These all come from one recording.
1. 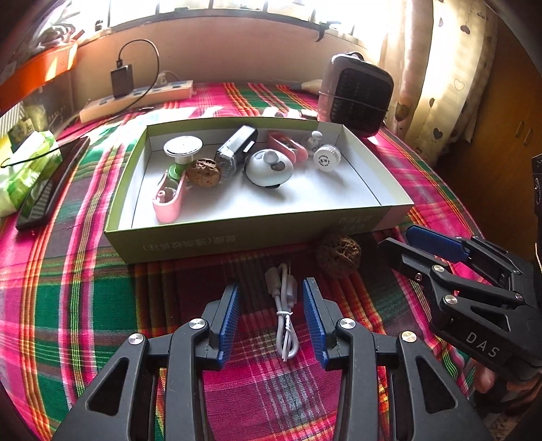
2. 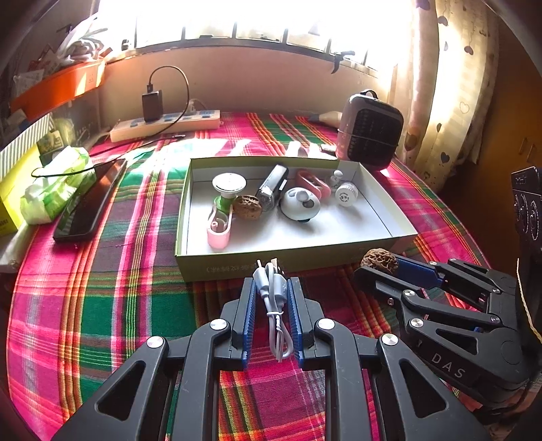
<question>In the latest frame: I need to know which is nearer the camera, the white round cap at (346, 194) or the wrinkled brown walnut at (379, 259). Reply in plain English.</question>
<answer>The wrinkled brown walnut.</answer>
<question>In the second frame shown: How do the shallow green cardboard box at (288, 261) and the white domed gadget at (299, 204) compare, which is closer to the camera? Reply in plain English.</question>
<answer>Closer: the shallow green cardboard box</answer>
